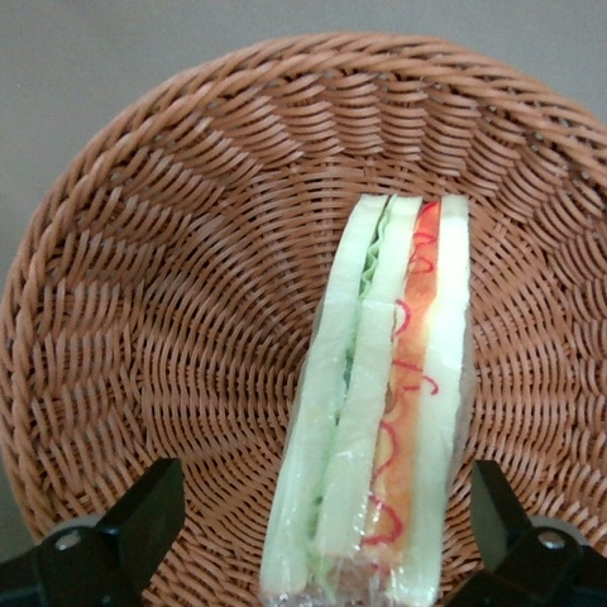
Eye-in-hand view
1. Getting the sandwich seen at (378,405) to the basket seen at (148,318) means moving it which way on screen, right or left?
left
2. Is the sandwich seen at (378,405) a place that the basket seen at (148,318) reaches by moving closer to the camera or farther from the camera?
closer
